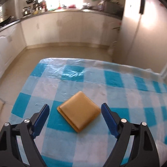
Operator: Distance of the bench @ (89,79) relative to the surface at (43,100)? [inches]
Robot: 4.6 inches
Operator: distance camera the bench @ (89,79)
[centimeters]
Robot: 19.2 centimeters
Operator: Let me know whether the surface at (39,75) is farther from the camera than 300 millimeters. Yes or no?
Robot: no
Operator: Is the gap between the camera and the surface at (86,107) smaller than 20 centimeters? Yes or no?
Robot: yes
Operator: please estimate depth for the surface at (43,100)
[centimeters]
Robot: 14.4 centimeters
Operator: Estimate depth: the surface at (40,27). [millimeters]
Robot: 1040 millimeters
